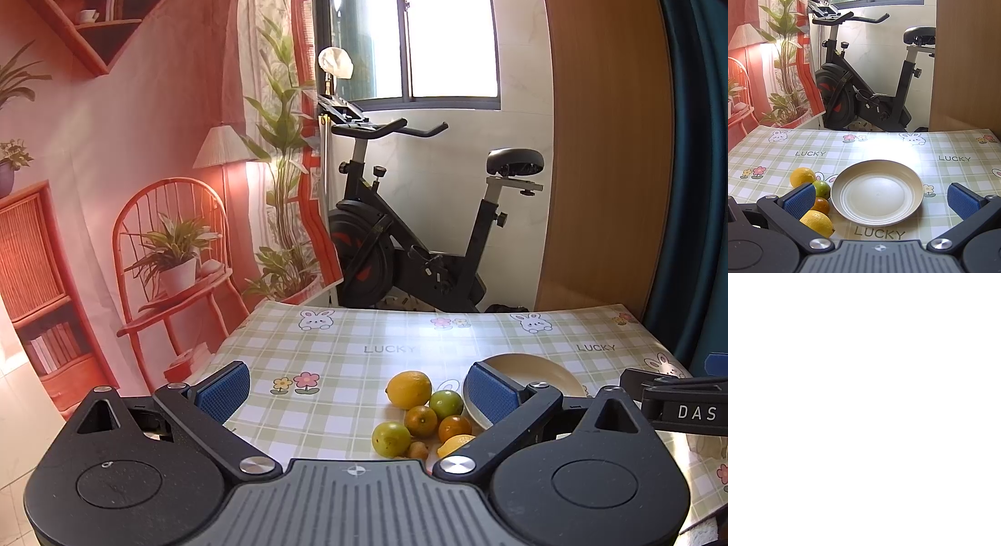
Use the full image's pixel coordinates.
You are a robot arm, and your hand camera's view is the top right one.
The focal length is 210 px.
**Question:** How far away does the plate at 877,191 sit from the point where this was shot? [metres]
**Answer:** approximately 0.430 m

**Question:** How far away does the surface at 953,57 sit from the point where this was shot? [metres]
**Answer:** approximately 0.607 m

**Question:** How far away does the checked tablecloth at 964,172 sit from the point where this was shot? [metres]
**Answer:** approximately 0.458 m

**Question:** How far away does the surface at 783,8 sit from the point where this was shot? [metres]
**Answer:** approximately 0.958 m

